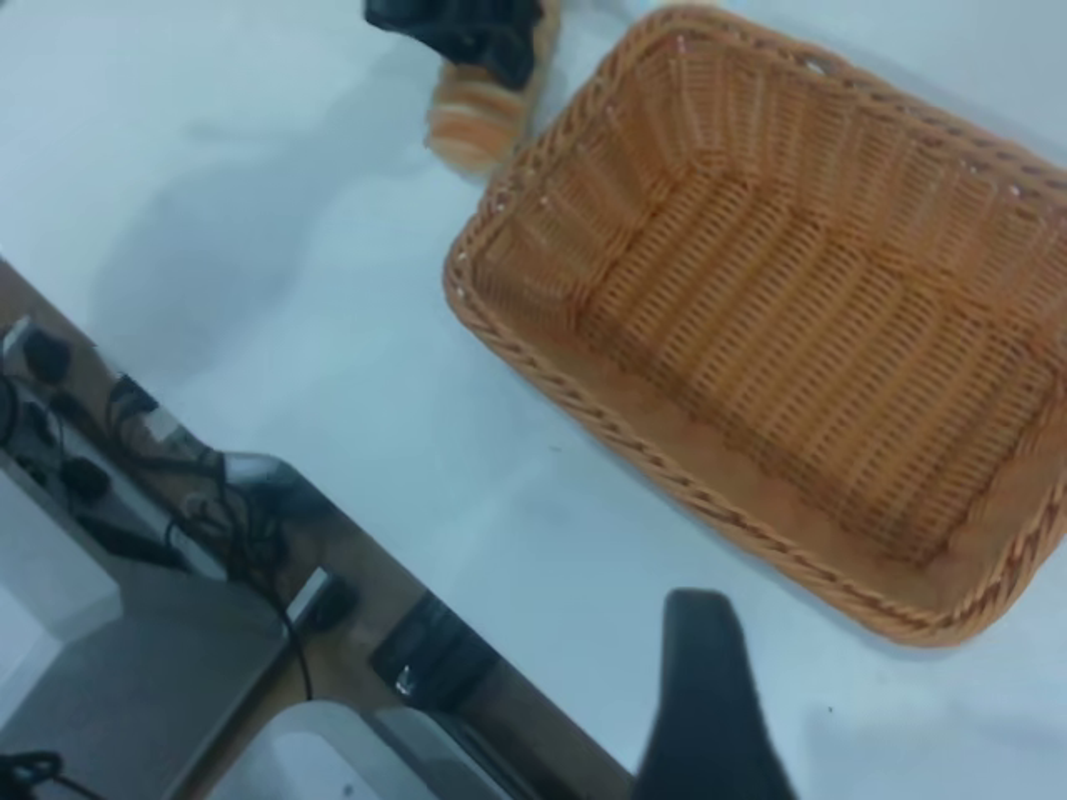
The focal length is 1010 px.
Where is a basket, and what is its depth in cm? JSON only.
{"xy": [779, 275], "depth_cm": 54.3}
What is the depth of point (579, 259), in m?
0.566
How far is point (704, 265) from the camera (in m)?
0.554
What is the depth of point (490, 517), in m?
0.573
